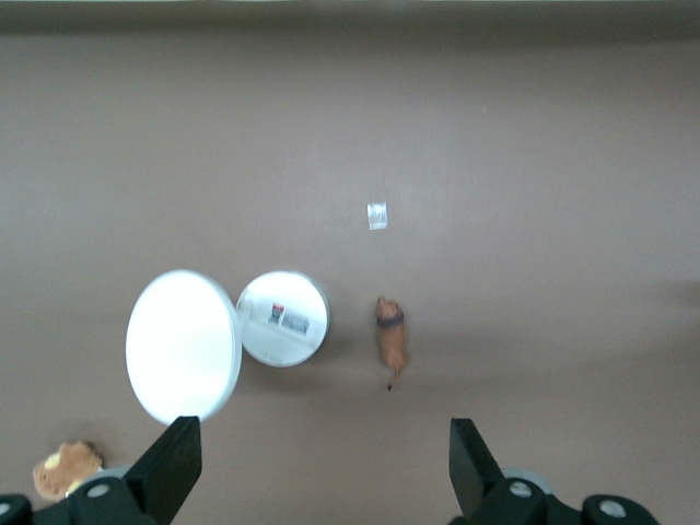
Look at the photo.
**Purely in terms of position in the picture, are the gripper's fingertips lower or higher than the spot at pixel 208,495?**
The gripper's fingertips are higher in the picture.

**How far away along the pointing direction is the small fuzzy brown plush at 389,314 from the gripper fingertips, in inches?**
13 inches more.

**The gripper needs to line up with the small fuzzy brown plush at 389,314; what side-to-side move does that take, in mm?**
That's 52 millimetres to the right.

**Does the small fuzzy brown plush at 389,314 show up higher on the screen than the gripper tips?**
Yes.

